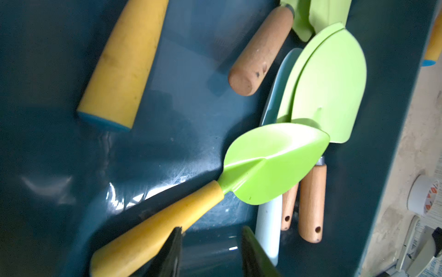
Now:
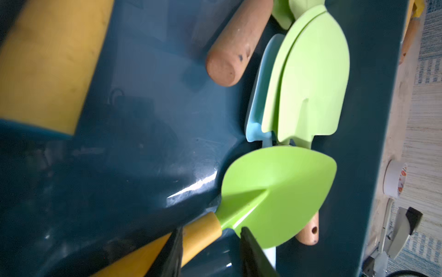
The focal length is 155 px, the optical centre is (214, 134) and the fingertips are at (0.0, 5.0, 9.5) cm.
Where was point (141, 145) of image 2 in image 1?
[171, 138]
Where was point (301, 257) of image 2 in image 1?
[303, 254]
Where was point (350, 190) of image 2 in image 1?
[357, 196]
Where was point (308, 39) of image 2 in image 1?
[323, 55]
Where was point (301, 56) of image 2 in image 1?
[316, 70]
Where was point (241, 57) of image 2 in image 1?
[258, 73]
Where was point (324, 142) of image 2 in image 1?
[336, 150]
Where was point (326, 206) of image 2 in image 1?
[332, 209]
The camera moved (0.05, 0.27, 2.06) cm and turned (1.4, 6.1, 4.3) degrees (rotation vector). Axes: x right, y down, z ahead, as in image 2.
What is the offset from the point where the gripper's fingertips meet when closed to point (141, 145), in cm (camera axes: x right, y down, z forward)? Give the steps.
Match in image 1: (171, 138)
Lens distortion: small, but non-square pixels can throw off triangulation
Depth by eye ≈ 10.0 cm
Right of the camera = (x - centre x) * depth / focal length = (141 - 214) * 10.0 / 155 = -4.7 cm
Down from the camera = (y - centre y) * depth / focal length = (145 - 134) * 10.0 / 155 = 0.7 cm
Offset = (right, down, depth) - fingertips = (-4.7, 0.7, 10.0) - (0.0, 5.0, 9.5) = (-4.7, -4.3, 0.5) cm
Between the fingers? no
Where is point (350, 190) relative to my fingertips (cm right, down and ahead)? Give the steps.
Match in image 1: (357, 196)
Lens distortion: small
With the camera's turn undone = (357, 196) rotated by (-1.4, -6.1, -4.3) degrees = (334, 185)
Disparity in x = 334 - 350 = -16 px
Pixels from centre = 334 - 214 = 120 px
Depth = (focal length * move right - pixels from centre * move ahead) / disparity = (155 * 0.05 - 120 * 2.06) / (-16) = (7.75 - 247.2) / (-16) = -239.45 / (-16) = 15.0 cm
Right of the camera ≈ 13.3 cm
Down from the camera ≈ 5.1 cm
Offset = (right, down, depth) - fingertips = (13.3, 5.1, 15.0) - (0.0, 5.0, 9.5) = (13.3, 0.1, 5.5) cm
Between the fingers? no
